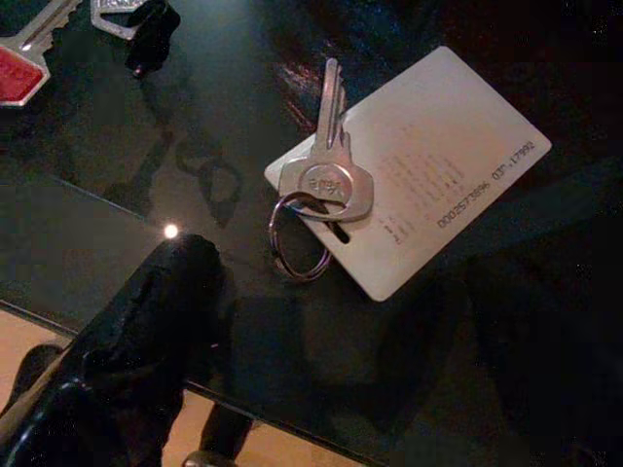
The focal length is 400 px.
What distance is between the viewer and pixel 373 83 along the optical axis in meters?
0.130

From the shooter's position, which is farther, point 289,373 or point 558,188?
point 558,188

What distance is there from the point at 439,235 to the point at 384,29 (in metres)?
0.076

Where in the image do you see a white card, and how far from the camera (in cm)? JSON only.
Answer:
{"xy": [427, 184], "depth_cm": 11.9}

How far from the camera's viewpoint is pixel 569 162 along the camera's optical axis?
5.16 inches

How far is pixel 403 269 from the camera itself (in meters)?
0.111

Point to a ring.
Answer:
[274, 244]

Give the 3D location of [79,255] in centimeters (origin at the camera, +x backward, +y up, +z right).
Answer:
(-10.8, -0.7, -6.4)

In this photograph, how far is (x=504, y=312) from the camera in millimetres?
81

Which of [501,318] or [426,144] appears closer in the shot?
[501,318]

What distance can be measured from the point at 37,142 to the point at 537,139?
0.156 meters

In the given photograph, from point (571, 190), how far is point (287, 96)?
3.84 inches

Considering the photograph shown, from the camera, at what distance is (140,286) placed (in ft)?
0.237

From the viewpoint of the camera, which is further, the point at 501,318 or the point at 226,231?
the point at 226,231

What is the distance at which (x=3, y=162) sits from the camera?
112mm

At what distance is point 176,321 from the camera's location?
0.076 m

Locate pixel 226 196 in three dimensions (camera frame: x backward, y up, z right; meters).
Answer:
(-0.117, 0.010, -0.025)

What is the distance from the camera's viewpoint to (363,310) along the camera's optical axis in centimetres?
11.1

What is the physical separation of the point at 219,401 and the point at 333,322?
0.036 meters
